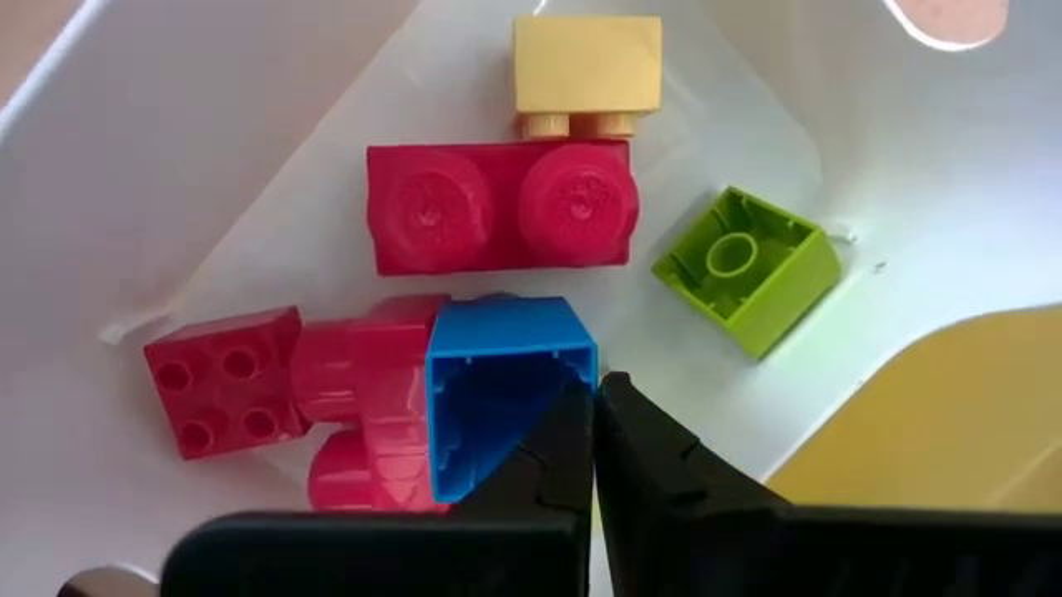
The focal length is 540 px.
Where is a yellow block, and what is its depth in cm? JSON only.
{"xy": [584, 57], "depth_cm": 11.3}
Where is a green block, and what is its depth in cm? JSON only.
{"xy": [750, 264], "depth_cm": 13.0}
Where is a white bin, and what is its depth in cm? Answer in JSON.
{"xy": [193, 118], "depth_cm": 9.8}
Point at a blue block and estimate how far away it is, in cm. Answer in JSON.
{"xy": [510, 349], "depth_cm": 10.5}
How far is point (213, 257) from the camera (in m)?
0.14
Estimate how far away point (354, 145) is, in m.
0.14
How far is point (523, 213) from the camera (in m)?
0.12
